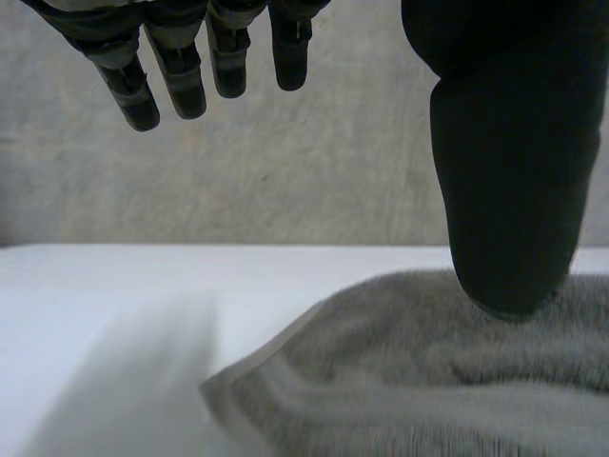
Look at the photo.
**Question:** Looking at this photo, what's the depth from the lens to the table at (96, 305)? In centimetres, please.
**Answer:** Approx. 35.0 cm

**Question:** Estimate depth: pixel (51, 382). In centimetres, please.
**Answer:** Approx. 24.4 cm

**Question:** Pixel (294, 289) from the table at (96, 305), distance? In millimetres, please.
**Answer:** Approx. 197 mm

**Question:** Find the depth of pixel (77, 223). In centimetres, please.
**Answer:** Approx. 51.2 cm

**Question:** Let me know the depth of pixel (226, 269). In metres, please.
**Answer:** Approx. 0.463 m

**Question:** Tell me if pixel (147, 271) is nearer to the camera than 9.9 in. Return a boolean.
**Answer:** False

